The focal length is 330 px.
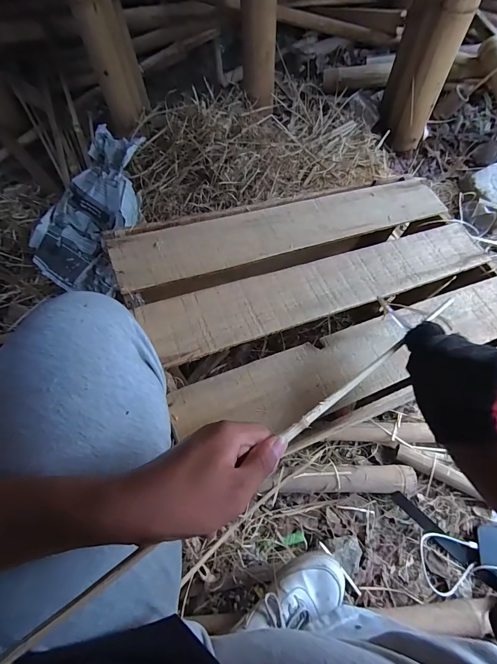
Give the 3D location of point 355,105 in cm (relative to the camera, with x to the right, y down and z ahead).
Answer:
(38.6, -82.0, 118.6)

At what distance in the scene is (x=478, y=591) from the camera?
2.104 ft

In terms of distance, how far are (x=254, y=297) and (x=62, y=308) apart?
237 millimetres

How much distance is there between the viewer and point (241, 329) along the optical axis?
422mm

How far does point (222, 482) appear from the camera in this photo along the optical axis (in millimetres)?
225

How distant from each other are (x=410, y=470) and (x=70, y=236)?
3.412ft

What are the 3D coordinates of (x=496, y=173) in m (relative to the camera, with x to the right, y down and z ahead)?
(0.818, -0.522, 1.081)

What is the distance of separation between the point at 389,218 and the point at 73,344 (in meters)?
0.537

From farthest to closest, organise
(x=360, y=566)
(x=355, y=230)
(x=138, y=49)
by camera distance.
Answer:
1. (x=138, y=49)
2. (x=360, y=566)
3. (x=355, y=230)

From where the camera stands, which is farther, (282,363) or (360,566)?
(360,566)

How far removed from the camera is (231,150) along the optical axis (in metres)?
0.960

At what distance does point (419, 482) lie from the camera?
0.730 m

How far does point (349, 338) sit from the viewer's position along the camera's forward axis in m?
0.445

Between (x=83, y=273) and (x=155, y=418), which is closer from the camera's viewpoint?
(x=155, y=418)

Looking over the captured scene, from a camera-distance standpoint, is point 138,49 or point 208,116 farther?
point 138,49

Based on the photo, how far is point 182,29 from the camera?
1.290 metres

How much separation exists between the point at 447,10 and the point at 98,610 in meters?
1.460

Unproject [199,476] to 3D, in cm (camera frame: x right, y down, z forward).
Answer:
(-3.3, 9.8, 22.2)

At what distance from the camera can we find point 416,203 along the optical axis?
1.962ft

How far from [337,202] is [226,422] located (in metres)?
0.466

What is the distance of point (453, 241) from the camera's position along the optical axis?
568 mm

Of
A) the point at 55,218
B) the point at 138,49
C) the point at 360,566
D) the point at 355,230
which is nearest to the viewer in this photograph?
the point at 355,230

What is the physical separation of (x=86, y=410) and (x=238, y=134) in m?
1.013
